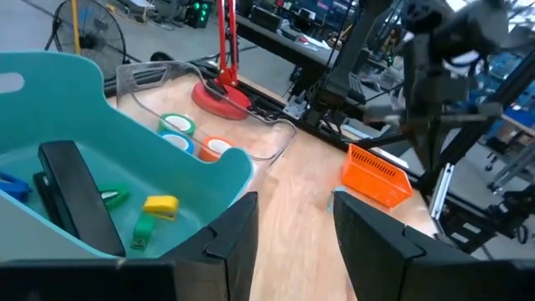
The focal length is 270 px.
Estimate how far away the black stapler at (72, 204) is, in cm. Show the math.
Actual size ≈ 5.3 cm
Edge pixels: (50, 215), (100, 192)
Size in the image = √((100 − 50)² + (215 − 192)²) = 55 px
Distance = focal length × actual size ÷ size in the image = 270 × 5.3 ÷ 55 = 26.0 cm
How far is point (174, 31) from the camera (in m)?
4.072
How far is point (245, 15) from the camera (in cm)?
105.6
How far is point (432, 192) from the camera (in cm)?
71.9
